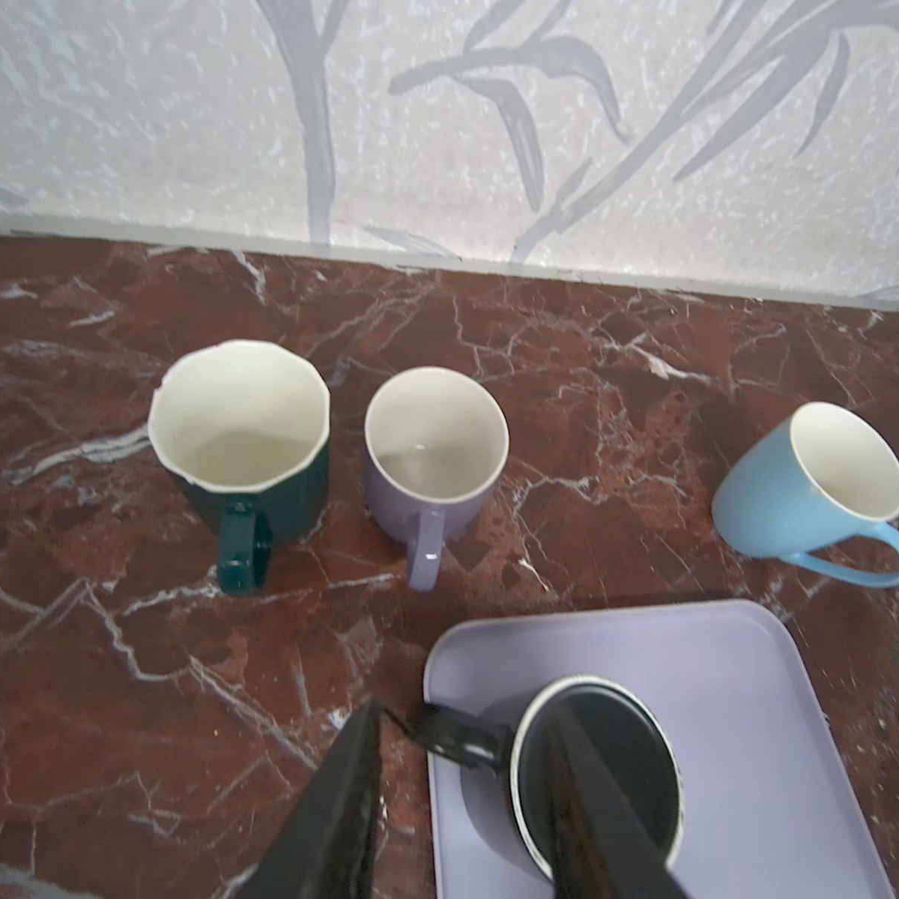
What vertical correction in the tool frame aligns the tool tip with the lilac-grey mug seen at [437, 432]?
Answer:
0.065 m down
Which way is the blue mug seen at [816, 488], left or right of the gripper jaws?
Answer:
right
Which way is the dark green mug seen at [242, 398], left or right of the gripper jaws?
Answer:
left
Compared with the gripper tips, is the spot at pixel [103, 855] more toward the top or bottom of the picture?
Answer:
bottom
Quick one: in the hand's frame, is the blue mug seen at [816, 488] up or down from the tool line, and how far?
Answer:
0.077 m down
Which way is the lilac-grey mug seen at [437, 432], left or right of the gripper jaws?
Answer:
left
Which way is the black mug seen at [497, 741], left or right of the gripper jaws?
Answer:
right
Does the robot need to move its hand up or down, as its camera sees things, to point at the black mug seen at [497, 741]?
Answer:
down
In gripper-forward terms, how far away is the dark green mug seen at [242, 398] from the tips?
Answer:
0.197 m
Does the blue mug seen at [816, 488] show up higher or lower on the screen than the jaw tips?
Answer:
higher
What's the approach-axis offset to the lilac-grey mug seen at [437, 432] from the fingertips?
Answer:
0.262 m
